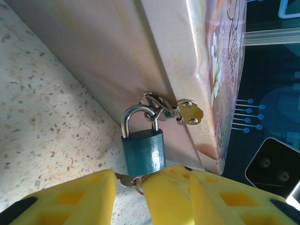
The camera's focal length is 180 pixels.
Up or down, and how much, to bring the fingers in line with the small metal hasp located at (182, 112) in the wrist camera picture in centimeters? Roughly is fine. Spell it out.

Up by three centimetres

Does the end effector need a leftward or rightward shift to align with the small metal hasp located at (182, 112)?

Right

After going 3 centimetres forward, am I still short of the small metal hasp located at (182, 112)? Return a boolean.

False

